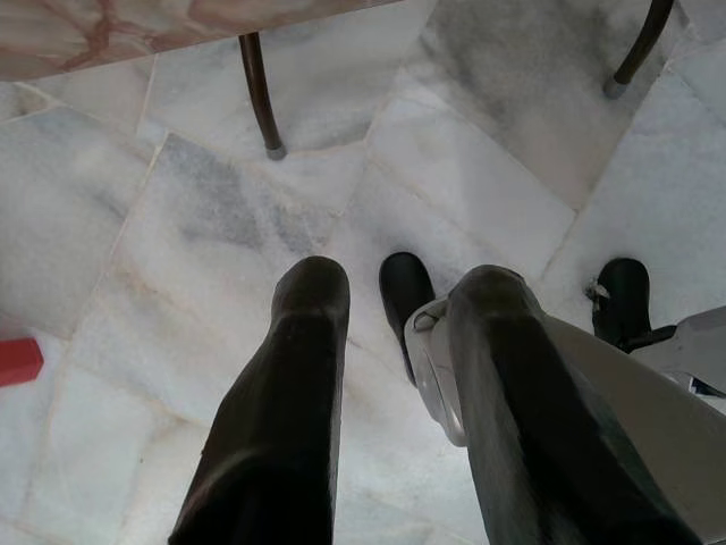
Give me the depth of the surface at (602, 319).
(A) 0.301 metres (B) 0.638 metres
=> (B)
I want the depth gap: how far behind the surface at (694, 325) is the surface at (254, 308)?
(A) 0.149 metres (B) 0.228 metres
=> (B)
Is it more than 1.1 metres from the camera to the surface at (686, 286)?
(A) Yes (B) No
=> (B)
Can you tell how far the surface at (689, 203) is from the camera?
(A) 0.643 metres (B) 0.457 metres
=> (A)
